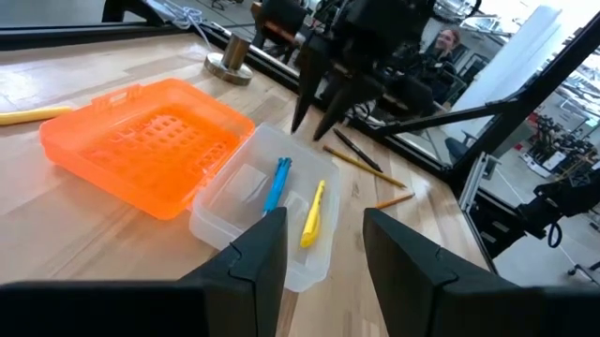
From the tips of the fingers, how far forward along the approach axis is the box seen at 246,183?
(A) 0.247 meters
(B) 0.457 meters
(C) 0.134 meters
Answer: A
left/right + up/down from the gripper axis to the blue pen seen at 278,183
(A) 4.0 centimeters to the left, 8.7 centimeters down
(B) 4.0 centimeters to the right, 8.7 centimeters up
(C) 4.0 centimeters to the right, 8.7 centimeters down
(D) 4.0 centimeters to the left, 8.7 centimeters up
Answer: A
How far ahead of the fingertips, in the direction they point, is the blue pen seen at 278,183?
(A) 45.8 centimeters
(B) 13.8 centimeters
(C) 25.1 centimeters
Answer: C
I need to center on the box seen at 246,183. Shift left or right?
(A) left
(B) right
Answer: A
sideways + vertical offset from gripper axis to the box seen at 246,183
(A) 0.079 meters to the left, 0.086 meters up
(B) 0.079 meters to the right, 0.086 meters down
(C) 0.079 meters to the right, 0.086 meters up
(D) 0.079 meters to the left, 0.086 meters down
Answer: D
